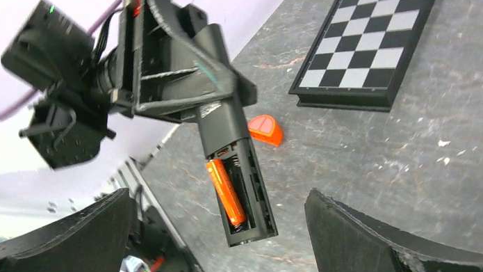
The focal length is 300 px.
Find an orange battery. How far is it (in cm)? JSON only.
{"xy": [226, 193], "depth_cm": 18.7}
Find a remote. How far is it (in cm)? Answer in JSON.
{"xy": [234, 165], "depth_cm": 18.9}
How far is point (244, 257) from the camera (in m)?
0.453
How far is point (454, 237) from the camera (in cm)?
31.7
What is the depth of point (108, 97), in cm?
29.1
